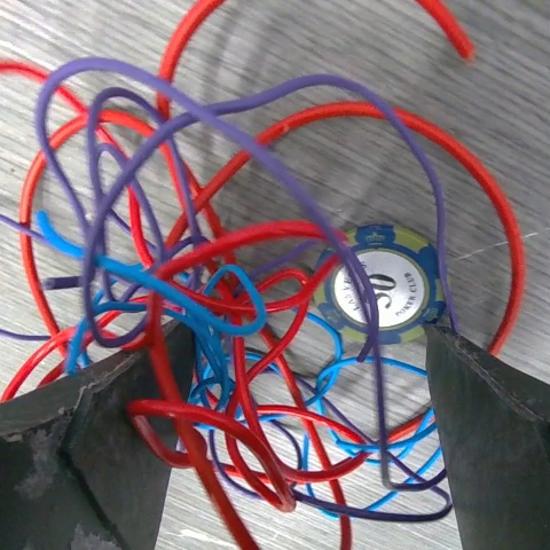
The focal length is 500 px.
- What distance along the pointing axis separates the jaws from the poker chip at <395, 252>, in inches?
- Roughly 0.4 in.
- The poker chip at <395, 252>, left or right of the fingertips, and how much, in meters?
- 0.024 m right.
